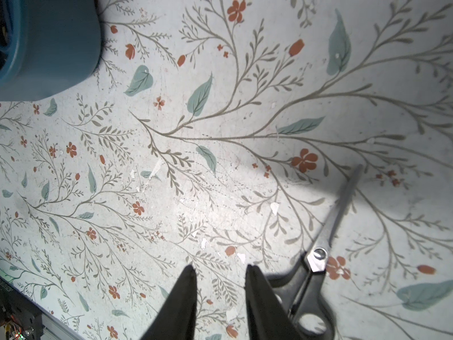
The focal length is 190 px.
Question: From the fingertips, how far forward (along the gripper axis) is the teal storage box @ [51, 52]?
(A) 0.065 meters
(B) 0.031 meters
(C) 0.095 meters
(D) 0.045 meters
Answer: C

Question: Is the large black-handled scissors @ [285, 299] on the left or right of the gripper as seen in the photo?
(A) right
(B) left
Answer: A

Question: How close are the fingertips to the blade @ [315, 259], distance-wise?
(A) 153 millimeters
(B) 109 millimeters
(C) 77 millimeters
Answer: C

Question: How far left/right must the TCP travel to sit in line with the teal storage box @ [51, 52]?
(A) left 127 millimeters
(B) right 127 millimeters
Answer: A

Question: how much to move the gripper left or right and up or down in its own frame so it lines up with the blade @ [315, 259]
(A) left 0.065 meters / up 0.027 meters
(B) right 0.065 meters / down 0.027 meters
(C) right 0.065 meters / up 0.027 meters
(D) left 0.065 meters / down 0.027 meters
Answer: B

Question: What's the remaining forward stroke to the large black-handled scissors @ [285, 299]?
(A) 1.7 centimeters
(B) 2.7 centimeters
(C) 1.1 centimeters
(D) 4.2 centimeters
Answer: B

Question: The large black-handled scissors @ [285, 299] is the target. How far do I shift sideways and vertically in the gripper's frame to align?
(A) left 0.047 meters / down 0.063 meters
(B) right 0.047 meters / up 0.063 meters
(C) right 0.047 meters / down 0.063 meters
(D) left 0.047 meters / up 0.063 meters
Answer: C

